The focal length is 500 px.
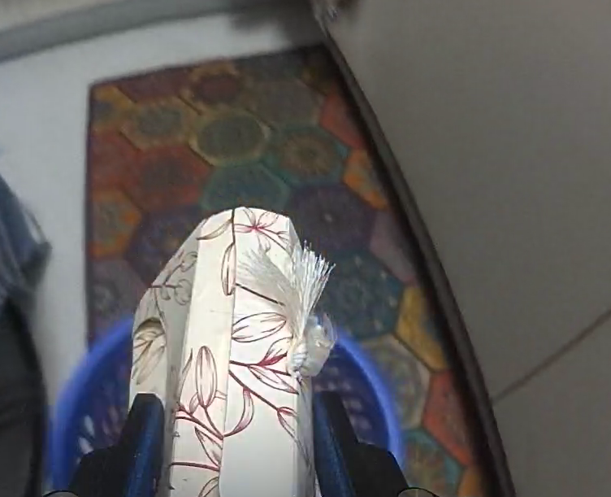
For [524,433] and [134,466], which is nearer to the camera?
[134,466]

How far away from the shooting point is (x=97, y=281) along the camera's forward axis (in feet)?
2.175

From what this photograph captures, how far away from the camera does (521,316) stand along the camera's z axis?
44.1cm

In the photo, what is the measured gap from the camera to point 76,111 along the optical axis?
836 millimetres

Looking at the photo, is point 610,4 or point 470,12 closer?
point 610,4

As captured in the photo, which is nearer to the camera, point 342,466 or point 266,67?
point 342,466

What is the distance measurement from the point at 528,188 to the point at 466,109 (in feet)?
0.381

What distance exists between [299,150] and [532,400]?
21.06 inches

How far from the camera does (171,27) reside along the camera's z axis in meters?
0.987

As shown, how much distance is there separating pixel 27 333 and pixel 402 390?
0.498 m

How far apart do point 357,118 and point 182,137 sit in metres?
0.303

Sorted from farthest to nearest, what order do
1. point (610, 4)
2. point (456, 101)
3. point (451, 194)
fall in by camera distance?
point (451, 194) → point (456, 101) → point (610, 4)

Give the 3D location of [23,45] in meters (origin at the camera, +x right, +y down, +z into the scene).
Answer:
(-0.589, -0.452, 0.898)

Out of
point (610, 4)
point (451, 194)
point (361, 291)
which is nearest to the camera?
point (610, 4)

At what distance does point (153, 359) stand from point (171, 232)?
0.625 meters

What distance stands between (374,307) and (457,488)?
26.5 cm

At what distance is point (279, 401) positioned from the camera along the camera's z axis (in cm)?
10.1

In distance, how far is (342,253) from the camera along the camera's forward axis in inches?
28.17

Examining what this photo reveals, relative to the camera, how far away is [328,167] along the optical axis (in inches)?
31.38

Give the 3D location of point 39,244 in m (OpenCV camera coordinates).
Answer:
(-0.360, -0.009, 0.616)

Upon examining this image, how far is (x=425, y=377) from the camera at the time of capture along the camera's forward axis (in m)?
0.629

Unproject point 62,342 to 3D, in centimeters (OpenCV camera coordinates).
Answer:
(-32.5, 12.6, 61.1)

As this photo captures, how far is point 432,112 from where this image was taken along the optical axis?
1.796 ft
